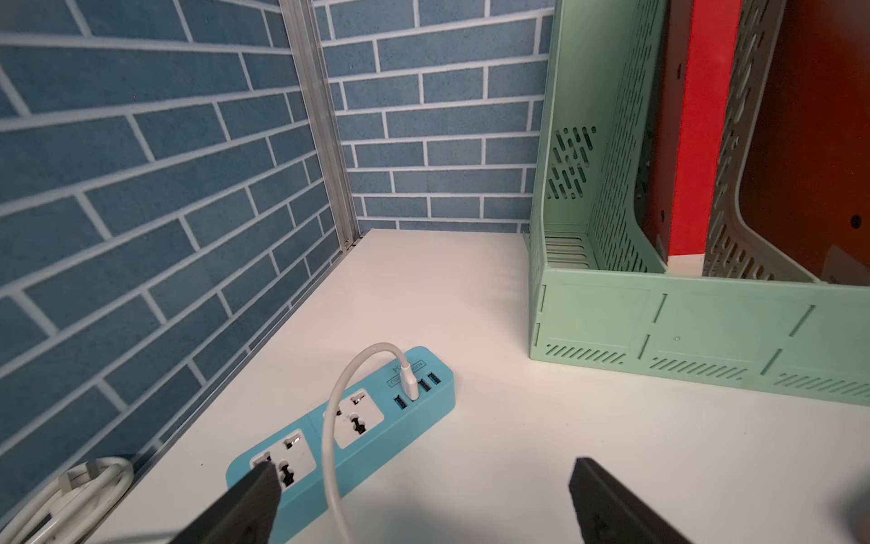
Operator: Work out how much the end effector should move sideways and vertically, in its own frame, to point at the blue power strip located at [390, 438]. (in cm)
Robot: Left 2.4 cm and down 9.0 cm
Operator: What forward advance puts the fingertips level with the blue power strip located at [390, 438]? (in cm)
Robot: Approximately 8.1 cm
